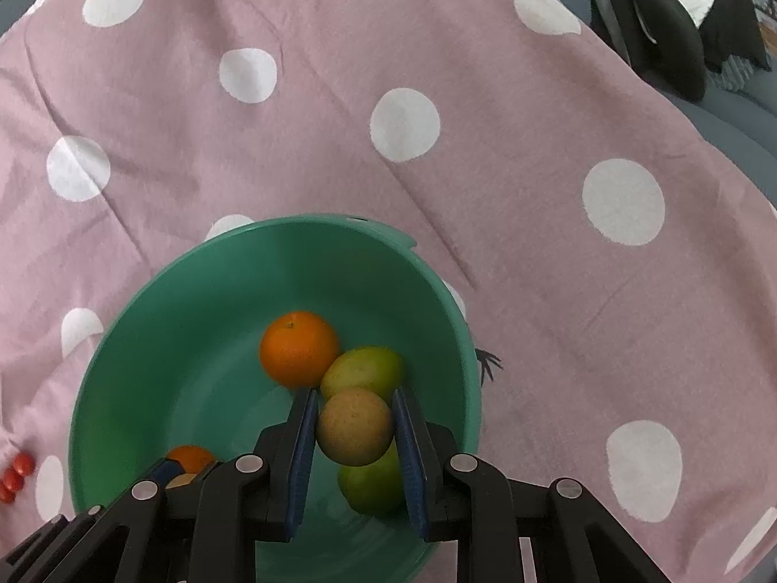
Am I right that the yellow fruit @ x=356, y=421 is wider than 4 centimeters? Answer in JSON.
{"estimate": false}
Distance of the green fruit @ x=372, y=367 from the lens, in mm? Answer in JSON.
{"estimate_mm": 171}
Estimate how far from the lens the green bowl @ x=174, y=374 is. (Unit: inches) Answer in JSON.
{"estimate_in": 8.2}
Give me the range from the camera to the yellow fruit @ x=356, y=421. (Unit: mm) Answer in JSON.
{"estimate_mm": 102}
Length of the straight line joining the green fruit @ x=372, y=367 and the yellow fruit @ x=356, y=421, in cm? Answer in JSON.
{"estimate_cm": 6.9}
